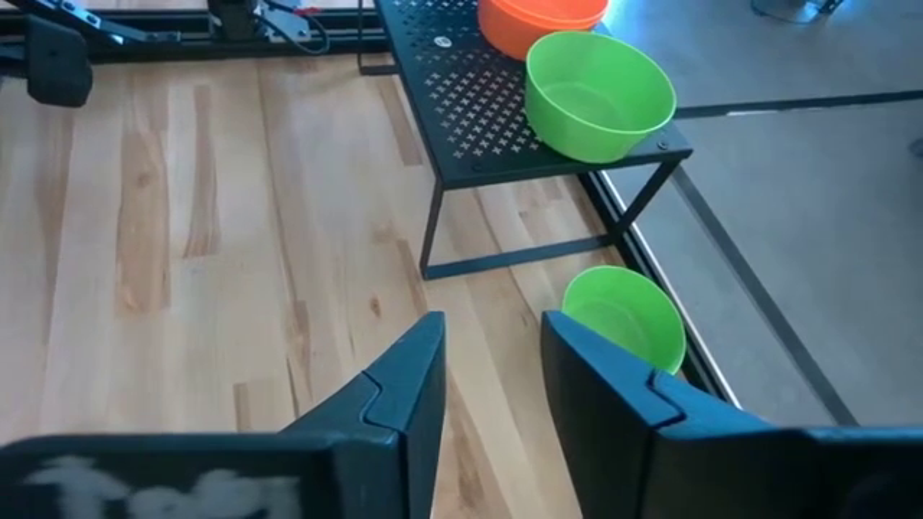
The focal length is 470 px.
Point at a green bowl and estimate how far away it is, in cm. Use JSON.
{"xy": [600, 95], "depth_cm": 41.0}
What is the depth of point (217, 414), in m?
0.366
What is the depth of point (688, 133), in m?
2.061
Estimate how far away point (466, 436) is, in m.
0.393
